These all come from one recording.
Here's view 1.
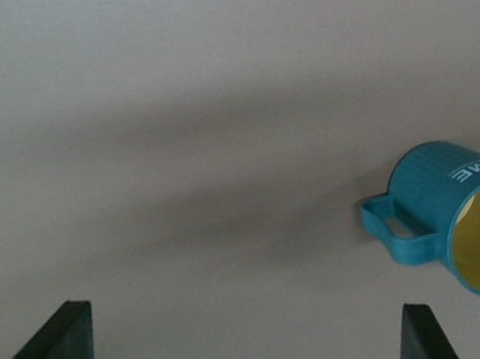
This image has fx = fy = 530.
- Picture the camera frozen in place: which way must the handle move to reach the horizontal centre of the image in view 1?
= left
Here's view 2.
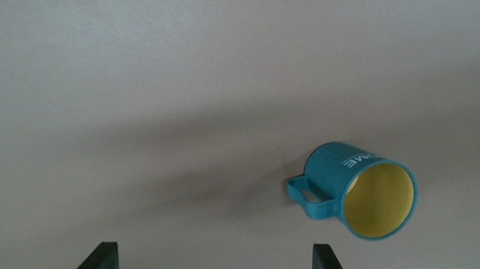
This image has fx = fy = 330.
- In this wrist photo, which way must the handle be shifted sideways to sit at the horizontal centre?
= left
